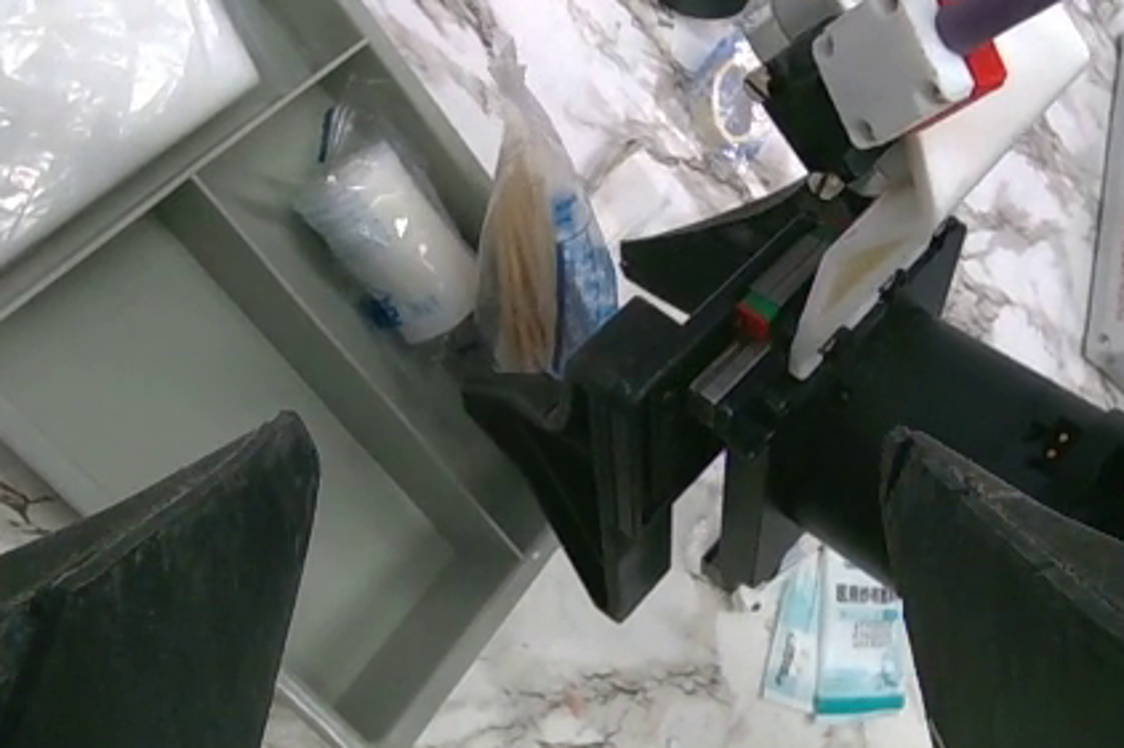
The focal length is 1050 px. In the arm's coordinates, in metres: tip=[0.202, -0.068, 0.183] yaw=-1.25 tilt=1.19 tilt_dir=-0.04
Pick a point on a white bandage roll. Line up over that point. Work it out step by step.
White bandage roll: pixel (379, 222)
Where the gripper would land: (183, 482)
Offset right in the picture ≈ 0.038 m
Offset up in the picture ≈ 0.072 m
Picture right, in the arm's axes = (cos(yaw), sin(yaw)) = (cos(-1.25), sin(-1.25)) = (0.315, -0.949)
Picture up, in the arm's axes = (-sin(yaw), cos(yaw)) = (0.949, 0.315)
Move = offset right × picture right + offset up × picture up = 0.038 × (0.315, -0.949) + 0.072 × (0.949, 0.315) = (0.080, -0.013) m
Goal = tip + move = (0.202, -0.068) + (0.080, -0.013) = (0.282, -0.081) m
Length of the move = √(0.080² + (-0.013)²) = 0.081 m
Lined up already (within 0.02 m)? 0.081 ≥ 0.02, so no
